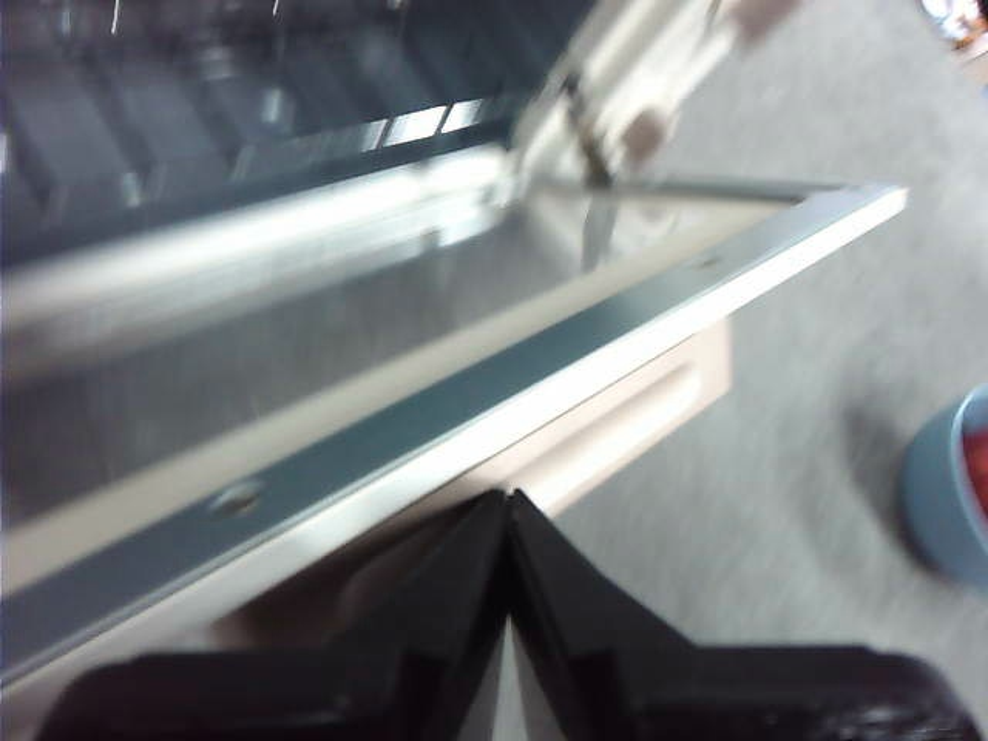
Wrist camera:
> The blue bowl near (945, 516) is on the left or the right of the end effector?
Right
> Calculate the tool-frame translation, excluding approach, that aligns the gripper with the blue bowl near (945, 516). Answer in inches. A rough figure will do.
Right: 9 inches, down: 5 inches
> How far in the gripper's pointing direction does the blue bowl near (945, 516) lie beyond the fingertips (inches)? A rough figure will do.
9 inches
